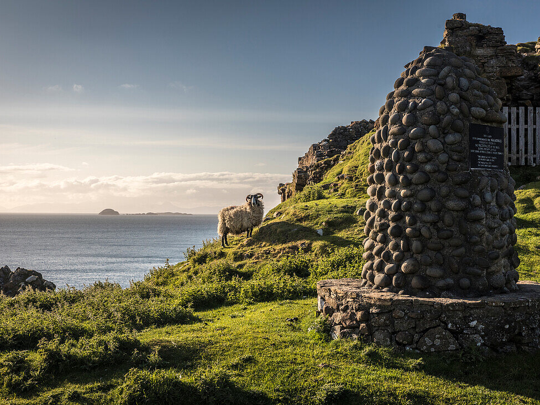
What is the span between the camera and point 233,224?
22305 millimetres

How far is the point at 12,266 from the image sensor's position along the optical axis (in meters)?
50.5

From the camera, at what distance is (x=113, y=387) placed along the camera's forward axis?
6.82 metres

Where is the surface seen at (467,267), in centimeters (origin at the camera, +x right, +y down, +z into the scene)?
(373, 122, 789)

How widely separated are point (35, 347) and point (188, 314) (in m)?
3.66

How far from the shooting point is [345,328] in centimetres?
814

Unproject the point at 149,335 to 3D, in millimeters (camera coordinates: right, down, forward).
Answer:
(-2757, 3047, 9457)

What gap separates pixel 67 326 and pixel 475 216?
902cm

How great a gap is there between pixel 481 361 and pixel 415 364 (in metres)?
1.10

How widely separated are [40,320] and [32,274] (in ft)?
51.8

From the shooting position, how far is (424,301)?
735cm

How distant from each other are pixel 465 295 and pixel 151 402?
5792mm

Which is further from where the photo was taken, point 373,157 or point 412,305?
point 373,157

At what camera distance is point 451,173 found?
8.07m

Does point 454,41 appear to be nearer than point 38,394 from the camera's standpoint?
No

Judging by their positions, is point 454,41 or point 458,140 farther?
point 454,41

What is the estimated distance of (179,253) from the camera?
60927 millimetres

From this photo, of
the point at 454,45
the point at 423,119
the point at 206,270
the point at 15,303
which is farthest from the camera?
the point at 454,45

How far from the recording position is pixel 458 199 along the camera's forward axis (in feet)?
26.0

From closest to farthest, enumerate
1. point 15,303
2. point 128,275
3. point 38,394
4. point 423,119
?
point 38,394, point 423,119, point 15,303, point 128,275

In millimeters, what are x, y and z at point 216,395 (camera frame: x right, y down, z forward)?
(-806, 2906, 6224)

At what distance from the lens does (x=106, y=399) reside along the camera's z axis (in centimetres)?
642

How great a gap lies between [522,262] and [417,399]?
31.3ft
